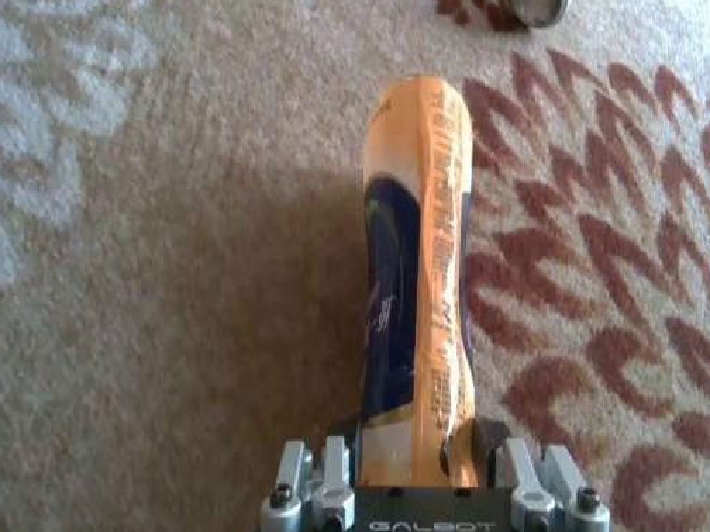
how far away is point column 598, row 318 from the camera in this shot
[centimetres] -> 29.3cm from the camera.
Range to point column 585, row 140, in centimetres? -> Estimated at 36.4cm.
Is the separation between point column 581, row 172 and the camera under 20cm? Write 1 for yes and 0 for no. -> 0
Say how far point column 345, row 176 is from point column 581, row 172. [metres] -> Around 0.190m, point to point.
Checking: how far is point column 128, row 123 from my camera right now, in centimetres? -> Somewhere near 28.6cm.
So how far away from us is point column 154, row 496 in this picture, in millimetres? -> Looks like 209mm.
